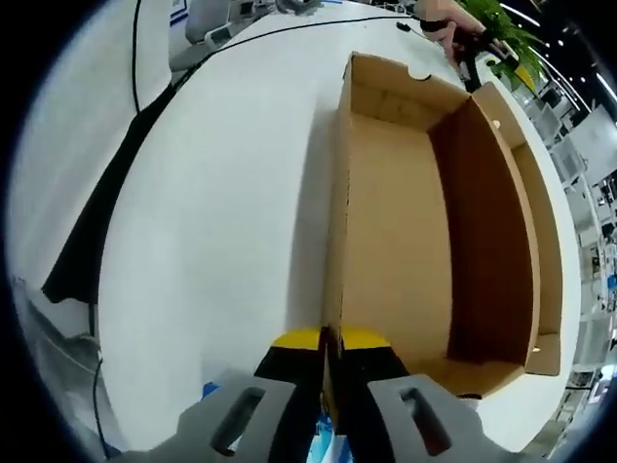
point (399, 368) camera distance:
60 mm
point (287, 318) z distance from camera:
157 mm
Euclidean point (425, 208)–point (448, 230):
38 mm
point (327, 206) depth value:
189 mm
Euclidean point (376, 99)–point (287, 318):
249 mm
